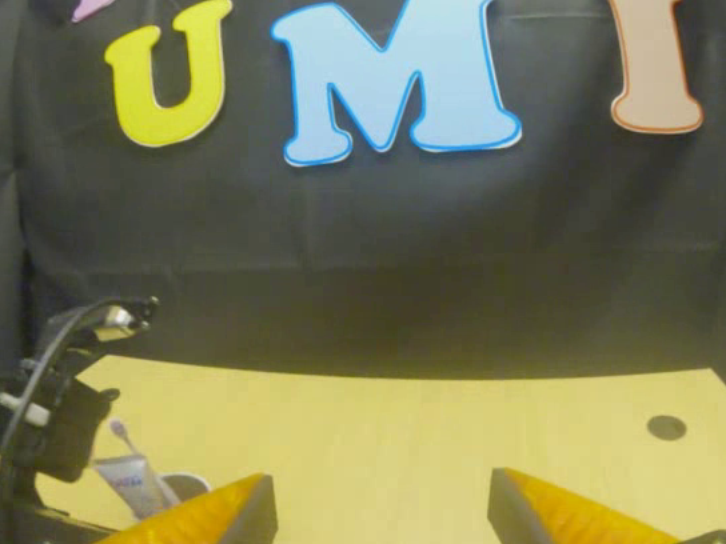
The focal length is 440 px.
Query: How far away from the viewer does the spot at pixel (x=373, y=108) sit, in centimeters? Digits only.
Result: 58.0
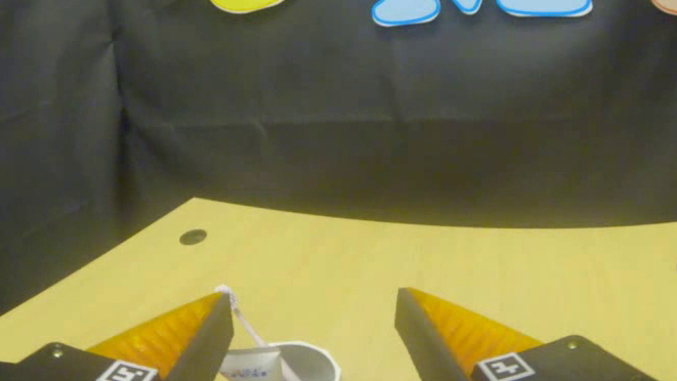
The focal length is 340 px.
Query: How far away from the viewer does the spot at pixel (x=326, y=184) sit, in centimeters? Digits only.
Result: 66.6
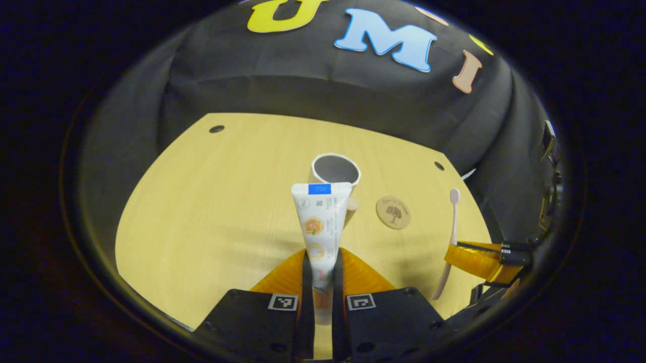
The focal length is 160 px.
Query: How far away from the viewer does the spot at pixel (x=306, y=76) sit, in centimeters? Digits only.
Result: 44.4
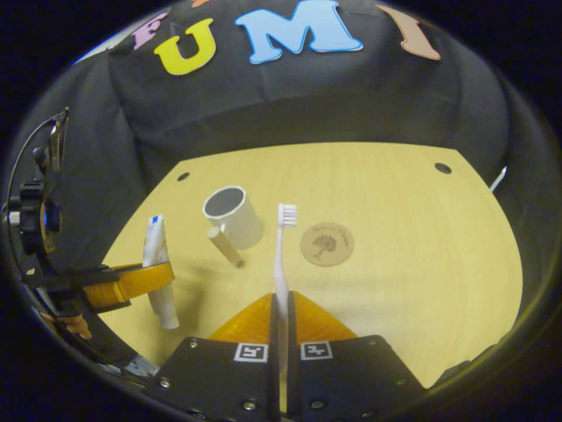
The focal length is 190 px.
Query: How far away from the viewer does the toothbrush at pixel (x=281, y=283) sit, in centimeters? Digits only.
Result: 14.6
